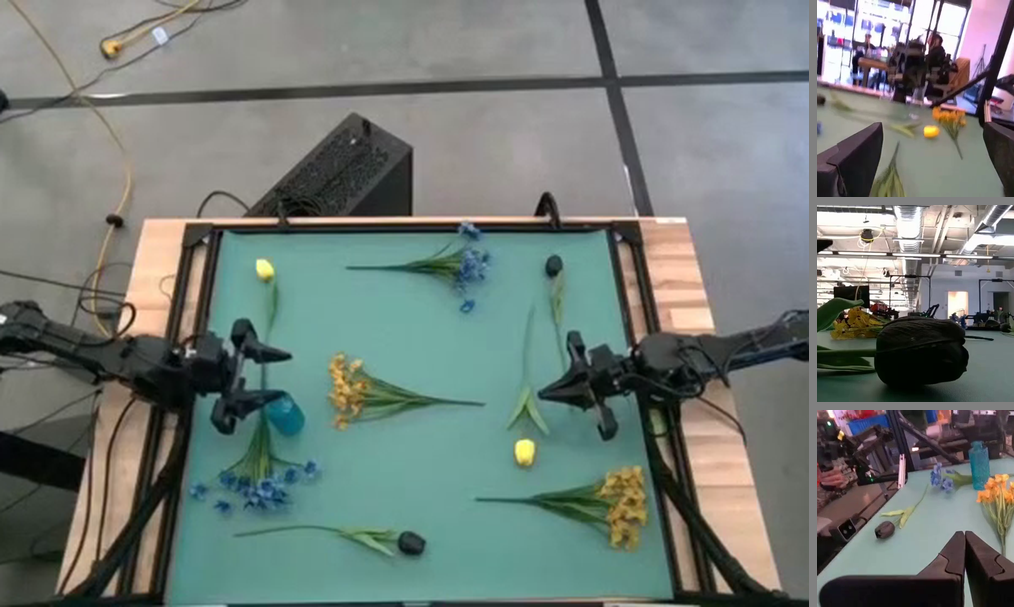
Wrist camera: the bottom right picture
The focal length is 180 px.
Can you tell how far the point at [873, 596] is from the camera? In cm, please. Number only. 3.7
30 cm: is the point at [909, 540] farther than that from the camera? yes
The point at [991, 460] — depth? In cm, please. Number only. 66.8
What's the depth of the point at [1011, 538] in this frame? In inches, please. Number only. 11.6
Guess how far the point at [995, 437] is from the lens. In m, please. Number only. 0.621
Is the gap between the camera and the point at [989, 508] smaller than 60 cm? yes
